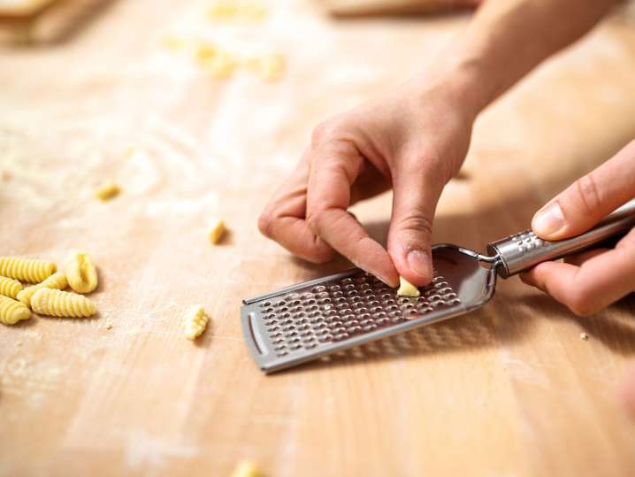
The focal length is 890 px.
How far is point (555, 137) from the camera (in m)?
0.518
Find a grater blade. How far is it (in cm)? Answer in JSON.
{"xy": [357, 310], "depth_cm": 37.6}
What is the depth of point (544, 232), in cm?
37.9
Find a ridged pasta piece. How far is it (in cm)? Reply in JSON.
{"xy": [62, 303], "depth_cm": 38.9}
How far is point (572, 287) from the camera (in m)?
0.369
